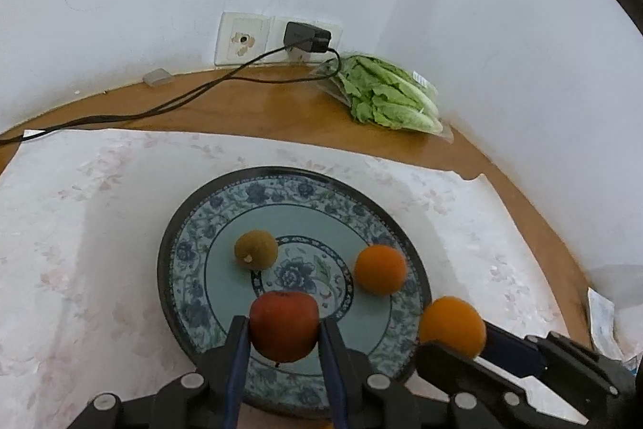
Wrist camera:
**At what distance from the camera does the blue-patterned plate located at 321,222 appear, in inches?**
Depth: 8 inches.

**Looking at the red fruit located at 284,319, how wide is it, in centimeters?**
That'd be about 3 centimeters.

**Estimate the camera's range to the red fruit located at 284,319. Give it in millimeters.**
109 millimeters, roughly.

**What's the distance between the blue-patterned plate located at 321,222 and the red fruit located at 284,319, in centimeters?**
Close to 12 centimeters.

